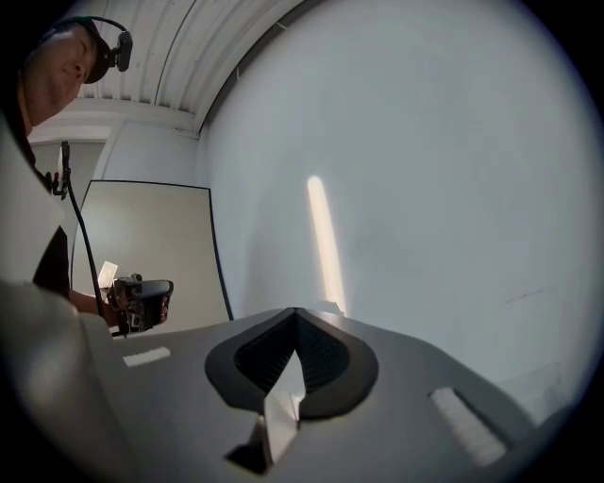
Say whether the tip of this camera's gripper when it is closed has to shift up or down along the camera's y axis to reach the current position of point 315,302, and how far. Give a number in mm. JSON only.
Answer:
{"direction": "down", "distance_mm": 125}

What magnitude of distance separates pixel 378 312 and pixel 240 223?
0.659 meters

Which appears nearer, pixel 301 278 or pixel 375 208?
pixel 375 208

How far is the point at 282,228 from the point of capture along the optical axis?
0.469 m

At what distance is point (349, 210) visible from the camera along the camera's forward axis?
0.316 meters

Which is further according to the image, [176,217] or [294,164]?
[176,217]

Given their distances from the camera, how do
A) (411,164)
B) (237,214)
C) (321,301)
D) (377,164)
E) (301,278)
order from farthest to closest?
(237,214), (301,278), (321,301), (377,164), (411,164)

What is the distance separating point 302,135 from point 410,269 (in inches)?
18.59

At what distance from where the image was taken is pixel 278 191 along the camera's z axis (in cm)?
47.7

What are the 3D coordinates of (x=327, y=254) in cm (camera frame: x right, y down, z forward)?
(7.8, 3.6, 35.9)

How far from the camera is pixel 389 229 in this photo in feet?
0.853

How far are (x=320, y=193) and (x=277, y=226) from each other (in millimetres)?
190

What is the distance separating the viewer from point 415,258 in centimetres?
22.6

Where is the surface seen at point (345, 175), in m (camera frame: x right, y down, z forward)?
(0.116, -0.155, 0.316)

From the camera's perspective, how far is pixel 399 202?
24.3 cm

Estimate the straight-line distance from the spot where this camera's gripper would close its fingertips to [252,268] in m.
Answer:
0.542

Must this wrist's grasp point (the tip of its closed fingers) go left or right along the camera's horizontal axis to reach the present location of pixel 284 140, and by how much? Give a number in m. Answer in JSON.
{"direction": "left", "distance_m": 0.040}

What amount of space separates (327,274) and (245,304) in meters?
0.525

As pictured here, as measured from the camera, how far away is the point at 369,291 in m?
0.289

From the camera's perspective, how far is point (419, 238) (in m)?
0.221

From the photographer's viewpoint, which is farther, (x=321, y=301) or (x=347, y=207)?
(x=321, y=301)

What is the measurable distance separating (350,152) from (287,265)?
37.2 centimetres

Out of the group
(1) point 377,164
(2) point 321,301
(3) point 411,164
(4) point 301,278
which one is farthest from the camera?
(4) point 301,278

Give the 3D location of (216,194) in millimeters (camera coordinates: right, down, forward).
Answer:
(-570, -321, 905)

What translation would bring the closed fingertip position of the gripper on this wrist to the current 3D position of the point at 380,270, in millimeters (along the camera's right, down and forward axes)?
(182, 10, 166)

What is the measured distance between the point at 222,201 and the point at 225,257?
355mm

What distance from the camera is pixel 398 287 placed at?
0.247 m
